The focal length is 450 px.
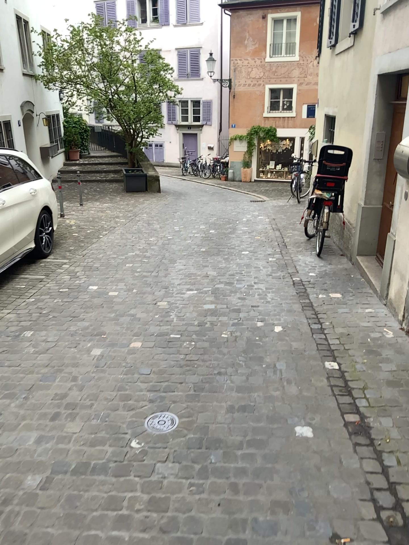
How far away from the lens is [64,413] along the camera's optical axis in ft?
8.53

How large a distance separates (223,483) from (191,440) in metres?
0.35

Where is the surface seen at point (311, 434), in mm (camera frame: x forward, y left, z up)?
(2355, -559, -874)

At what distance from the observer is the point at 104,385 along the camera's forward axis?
2.89 m

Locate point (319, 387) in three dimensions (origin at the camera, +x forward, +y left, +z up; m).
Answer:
(2.80, -0.72, -0.75)

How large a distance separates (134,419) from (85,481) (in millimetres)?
502

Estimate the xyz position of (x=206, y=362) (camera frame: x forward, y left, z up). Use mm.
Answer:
(3162, -21, -668)

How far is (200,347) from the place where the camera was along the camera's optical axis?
11.1 ft

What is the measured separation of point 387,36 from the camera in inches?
169

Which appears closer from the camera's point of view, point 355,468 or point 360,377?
point 355,468

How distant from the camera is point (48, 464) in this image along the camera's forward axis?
2.19 meters

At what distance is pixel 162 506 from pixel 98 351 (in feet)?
5.30

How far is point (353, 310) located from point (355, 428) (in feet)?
5.61

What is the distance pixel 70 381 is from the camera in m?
2.94

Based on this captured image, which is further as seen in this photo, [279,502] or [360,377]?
[360,377]

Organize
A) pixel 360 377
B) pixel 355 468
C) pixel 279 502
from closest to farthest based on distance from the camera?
1. pixel 279 502
2. pixel 355 468
3. pixel 360 377

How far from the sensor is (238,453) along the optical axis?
2.23m

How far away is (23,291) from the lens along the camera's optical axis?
4.70 meters

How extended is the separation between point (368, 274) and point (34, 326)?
336 cm

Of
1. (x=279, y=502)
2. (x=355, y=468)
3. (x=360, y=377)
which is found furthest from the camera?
(x=360, y=377)

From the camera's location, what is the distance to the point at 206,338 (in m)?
3.52

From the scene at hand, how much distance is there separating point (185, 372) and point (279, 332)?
0.94m
